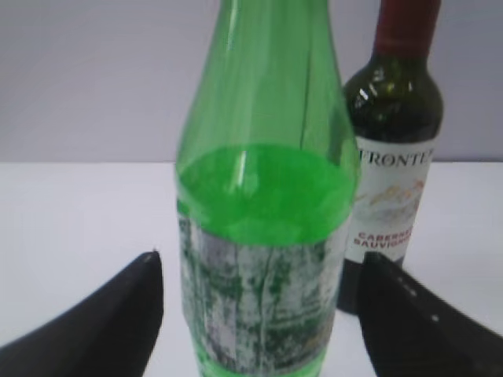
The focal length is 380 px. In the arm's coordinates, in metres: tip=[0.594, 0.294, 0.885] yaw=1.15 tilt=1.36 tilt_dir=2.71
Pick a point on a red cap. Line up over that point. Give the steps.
Red cap: at (405, 25)
Spot straight below the gripper: (261, 281)
Offset right in the picture ≈ 0.069 m
Offset up in the picture ≈ 0.126 m
Picture right, in the arm's axes = (cos(yaw), sin(yaw)) = (cos(1.15), sin(1.15)) = (0.408, 0.913)
Picture up, in the arm's axes = (-sin(yaw), cos(yaw)) = (-0.913, 0.408)
Move = offset right · picture right + offset up · picture up = 0.069 · (0.408, 0.913) + 0.126 · (-0.913, 0.408) = (-0.087, 0.114) m
New position = tip + move = (0.594, 0.294) + (-0.087, 0.114) = (0.507, 0.408) m
Distance to move = √((-0.087)² + 0.114²) = 0.143 m
Lined up before moving (within 0.02 m)? 0.143 ≥ 0.02, so no
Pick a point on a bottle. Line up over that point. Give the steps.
Bottle: at (395, 107)
Spot straight below the gripper: (261, 281)
Offset right in the picture ≈ 0.070 m
Offset up in the picture ≈ 0.109 m
Picture right, in the arm's axes = (cos(yaw), sin(yaw)) = (cos(1.15), sin(1.15)) = (0.408, 0.913)
Picture up, in the arm's axes = (-sin(yaw), cos(yaw)) = (-0.913, 0.408)
Move = offset right · picture right + offset up · picture up = 0.070 · (0.408, 0.913) + 0.109 · (-0.913, 0.408) = (-0.071, 0.108) m
New position = tip + move = (0.594, 0.294) + (-0.071, 0.108) = (0.523, 0.402) m
Distance to move = √((-0.071)² + 0.108²) = 0.129 m
Lined up before moving (within 0.02 m)? 0.129 ≥ 0.02, so no
